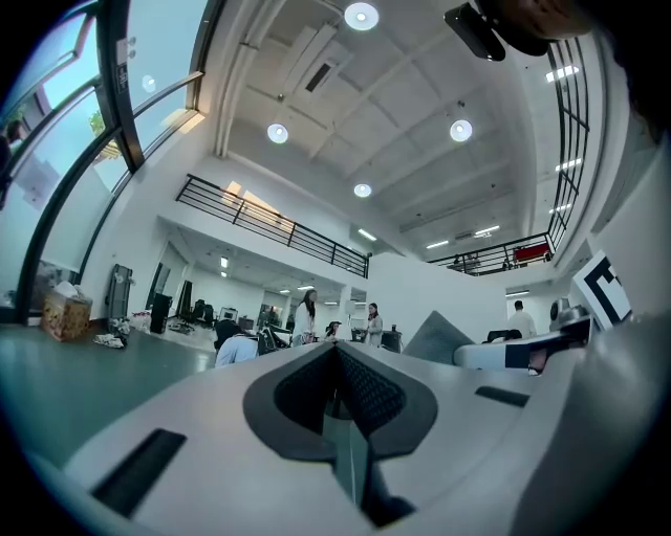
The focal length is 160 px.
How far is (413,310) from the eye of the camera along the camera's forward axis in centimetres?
379.3

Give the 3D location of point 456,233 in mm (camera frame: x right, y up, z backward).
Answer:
(6193, 1640, -6835)

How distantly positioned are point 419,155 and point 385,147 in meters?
1.182

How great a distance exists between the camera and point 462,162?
3923 millimetres

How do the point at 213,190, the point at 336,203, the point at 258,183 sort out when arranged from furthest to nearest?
the point at 336,203 → the point at 258,183 → the point at 213,190

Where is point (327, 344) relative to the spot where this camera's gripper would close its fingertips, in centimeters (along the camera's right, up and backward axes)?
(-1.3, -0.1, 0.7)

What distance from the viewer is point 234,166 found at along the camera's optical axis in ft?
11.786

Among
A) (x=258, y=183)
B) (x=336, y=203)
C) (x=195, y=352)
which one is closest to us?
(x=195, y=352)

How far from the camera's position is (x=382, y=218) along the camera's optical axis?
6.660 m

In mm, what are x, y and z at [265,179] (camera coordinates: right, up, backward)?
(-2025, 2571, -4153)

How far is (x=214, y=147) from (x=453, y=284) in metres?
7.074

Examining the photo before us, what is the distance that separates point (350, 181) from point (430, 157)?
2.960 meters

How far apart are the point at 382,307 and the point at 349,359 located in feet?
15.967

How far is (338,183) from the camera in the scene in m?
5.426

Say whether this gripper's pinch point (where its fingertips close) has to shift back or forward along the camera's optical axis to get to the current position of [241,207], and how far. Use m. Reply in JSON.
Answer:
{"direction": "forward", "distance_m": 3.410}

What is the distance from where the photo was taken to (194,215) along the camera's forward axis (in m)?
2.704

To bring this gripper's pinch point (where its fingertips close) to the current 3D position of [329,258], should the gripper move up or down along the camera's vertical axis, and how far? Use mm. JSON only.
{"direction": "up", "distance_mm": 310}

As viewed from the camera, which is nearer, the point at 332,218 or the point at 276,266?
the point at 276,266

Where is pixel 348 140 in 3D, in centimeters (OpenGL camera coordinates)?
(44.5, 393.6, -421.2)

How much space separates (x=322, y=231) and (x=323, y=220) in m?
0.442

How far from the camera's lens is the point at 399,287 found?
434.1cm

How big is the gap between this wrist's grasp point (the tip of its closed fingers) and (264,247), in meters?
3.917

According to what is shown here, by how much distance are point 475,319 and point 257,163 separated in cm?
666.5

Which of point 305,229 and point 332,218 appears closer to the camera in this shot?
point 305,229

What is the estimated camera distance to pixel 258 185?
398.3 centimetres

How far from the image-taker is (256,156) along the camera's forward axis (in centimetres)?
377.0

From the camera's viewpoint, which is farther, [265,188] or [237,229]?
[265,188]
